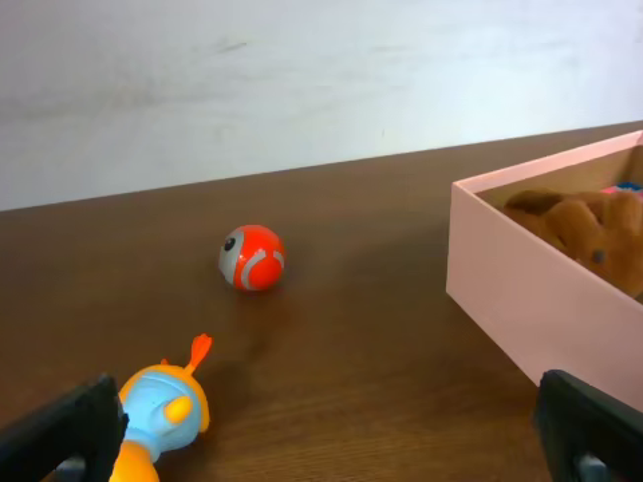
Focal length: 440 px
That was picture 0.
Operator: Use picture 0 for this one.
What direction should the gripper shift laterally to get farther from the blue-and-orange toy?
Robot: right
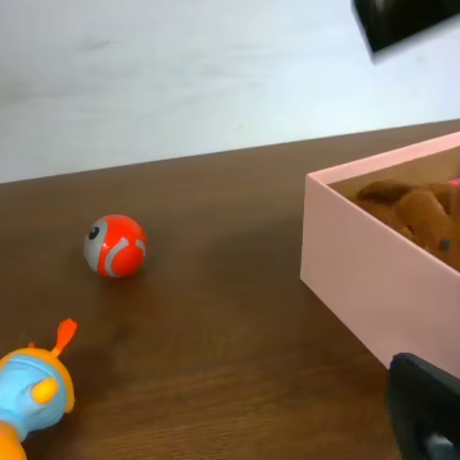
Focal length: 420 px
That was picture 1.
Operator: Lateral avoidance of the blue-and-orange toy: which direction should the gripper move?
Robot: right
